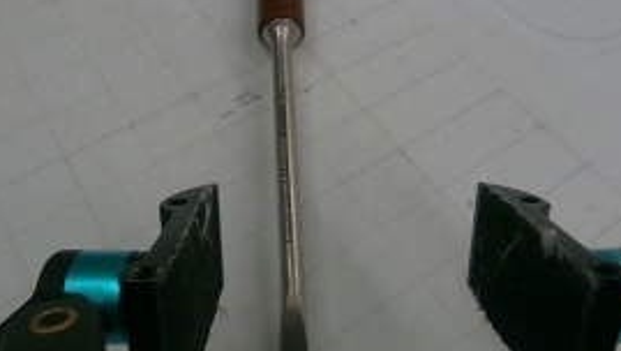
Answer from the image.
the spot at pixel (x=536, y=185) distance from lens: 16.4 centimeters
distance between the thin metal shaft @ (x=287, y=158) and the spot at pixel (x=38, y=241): 8.1 centimeters
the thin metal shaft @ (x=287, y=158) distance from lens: 16.2 centimeters
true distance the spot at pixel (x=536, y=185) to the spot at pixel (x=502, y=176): 1.1 centimeters
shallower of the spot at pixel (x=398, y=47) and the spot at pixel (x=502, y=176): the spot at pixel (x=502, y=176)
